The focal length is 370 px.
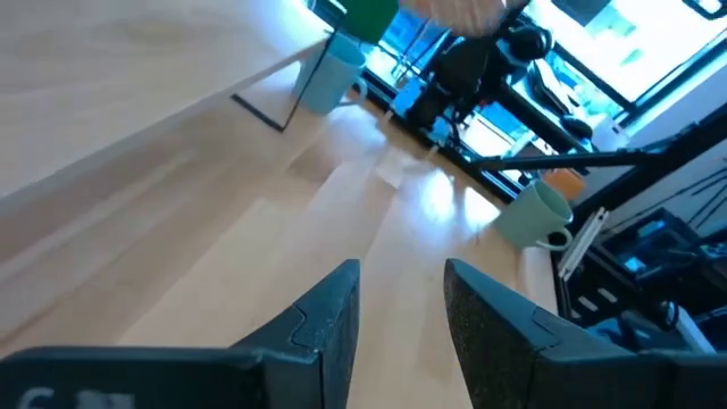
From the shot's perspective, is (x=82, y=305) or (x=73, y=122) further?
(x=82, y=305)

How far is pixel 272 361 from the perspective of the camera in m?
0.04

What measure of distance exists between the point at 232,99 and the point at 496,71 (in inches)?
31.89

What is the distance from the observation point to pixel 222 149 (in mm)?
429

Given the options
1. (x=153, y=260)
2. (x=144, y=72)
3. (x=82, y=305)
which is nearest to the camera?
(x=144, y=72)

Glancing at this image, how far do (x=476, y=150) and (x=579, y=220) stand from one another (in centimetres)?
24.2

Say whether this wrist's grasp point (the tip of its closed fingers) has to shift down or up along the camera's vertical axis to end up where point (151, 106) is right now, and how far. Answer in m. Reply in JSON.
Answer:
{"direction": "up", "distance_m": 0.080}

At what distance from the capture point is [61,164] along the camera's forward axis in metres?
0.17

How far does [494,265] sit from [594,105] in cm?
351.2

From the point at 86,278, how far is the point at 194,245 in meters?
0.08

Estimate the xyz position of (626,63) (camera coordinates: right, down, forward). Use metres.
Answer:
(2.226, -1.249, 3.118)

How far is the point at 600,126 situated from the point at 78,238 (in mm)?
3725

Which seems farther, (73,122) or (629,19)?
(629,19)

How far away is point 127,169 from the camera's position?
1.142 ft

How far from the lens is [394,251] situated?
477 millimetres

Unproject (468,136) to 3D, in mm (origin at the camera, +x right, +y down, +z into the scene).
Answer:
(218, -154, 787)

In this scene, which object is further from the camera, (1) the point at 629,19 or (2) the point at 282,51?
(1) the point at 629,19

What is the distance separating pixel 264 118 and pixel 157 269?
266 mm

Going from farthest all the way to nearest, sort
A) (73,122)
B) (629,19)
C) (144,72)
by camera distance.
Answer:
(629,19) > (144,72) > (73,122)

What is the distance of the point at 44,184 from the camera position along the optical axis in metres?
0.16

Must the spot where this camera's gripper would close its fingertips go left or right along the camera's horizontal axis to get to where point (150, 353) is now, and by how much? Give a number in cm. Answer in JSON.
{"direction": "left", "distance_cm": 3.1}

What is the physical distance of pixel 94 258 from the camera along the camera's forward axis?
28.6 centimetres

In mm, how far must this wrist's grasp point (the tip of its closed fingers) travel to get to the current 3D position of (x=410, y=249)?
393

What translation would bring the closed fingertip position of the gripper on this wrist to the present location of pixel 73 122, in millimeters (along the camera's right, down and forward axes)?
(-158, -63, 73)

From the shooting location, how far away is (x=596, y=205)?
0.69 m

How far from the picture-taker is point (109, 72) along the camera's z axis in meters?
0.21

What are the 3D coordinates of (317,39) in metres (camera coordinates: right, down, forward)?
(-0.053, -0.183, 0.394)
